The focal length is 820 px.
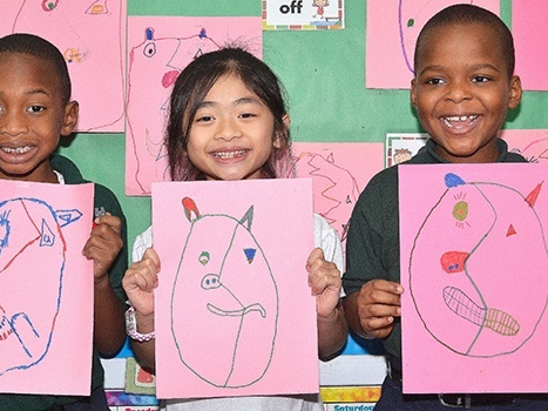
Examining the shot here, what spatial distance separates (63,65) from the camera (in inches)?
62.2

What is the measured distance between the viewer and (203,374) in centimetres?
140

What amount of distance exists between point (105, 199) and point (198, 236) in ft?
0.92

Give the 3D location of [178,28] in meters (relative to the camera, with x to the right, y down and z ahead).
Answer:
(-0.21, -0.38, 1.78)

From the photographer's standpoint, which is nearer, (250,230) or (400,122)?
(250,230)

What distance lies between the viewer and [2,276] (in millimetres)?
1436

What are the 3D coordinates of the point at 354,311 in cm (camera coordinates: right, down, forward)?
(15, 19, 149)

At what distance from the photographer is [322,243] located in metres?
1.55

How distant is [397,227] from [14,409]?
76 cm

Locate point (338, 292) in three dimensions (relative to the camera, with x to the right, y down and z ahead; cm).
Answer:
(11, 15, 140)

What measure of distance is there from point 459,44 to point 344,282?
48 cm

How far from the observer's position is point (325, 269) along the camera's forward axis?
1.38 metres

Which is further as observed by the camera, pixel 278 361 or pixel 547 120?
pixel 547 120

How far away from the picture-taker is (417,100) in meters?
1.53

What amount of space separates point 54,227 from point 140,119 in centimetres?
42

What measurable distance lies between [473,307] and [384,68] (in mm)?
631

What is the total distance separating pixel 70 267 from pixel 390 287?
0.56m

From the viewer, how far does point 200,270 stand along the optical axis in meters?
1.42

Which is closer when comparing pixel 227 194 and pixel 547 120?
pixel 227 194

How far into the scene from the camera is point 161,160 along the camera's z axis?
179 cm

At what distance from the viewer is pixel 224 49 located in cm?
169
